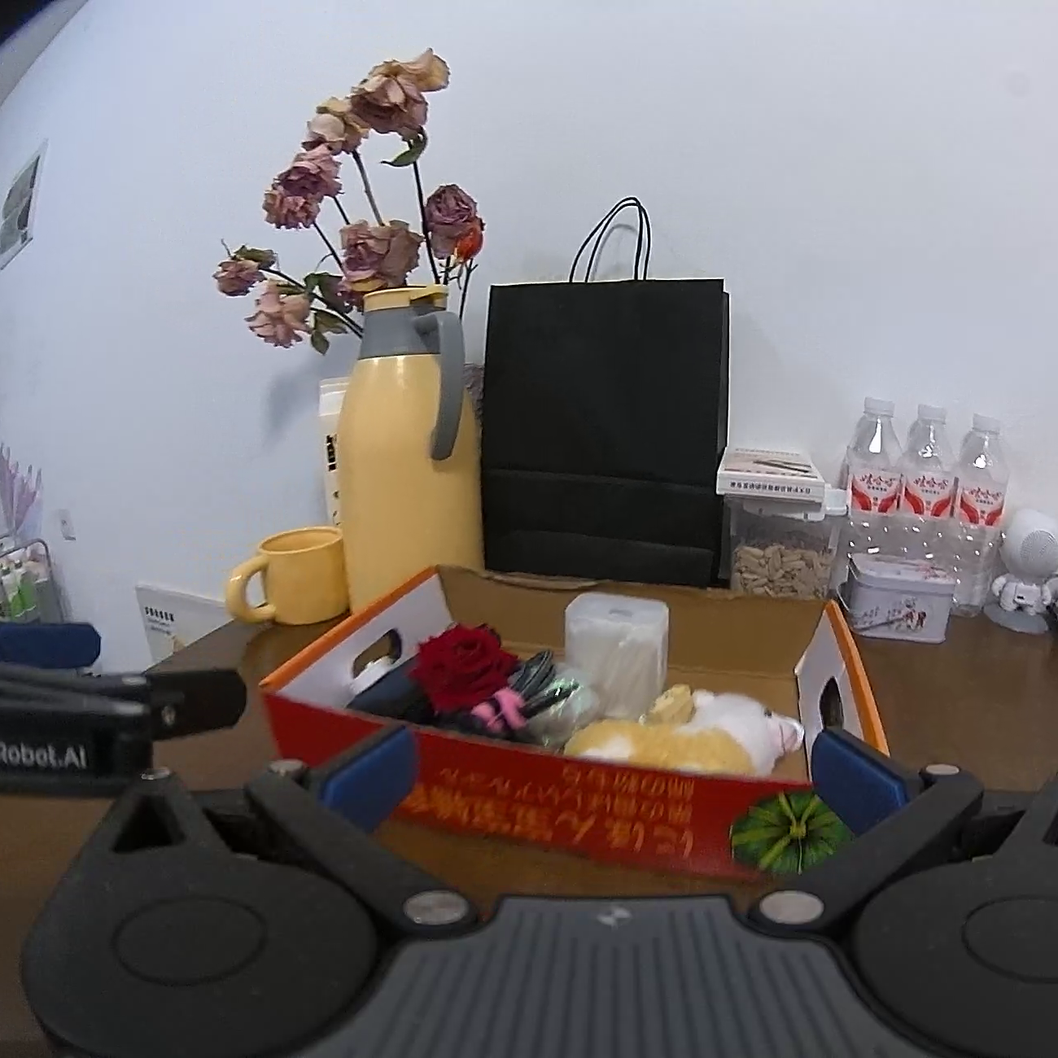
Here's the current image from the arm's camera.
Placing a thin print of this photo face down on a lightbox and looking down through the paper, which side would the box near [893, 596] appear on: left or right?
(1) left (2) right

1

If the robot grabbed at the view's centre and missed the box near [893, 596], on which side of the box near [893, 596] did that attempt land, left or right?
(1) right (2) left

2

